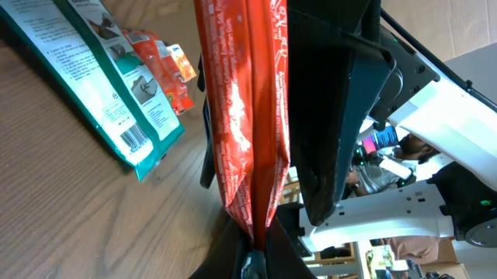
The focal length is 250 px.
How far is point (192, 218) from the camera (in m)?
0.436
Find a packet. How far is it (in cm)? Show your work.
Position in the image: (152, 50)
Endpoints: (140, 31), (190, 107)
Size in the image = sqrt((190 - 140)**2 + (107 - 31)**2) = 91 px
Real size ~ 16.0 cm
Distance from the camera = focal length * real size / size in the image = 250 * 16.0 / 91 = 44.0 cm
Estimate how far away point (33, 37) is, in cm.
26.2
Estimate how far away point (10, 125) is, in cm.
25.3
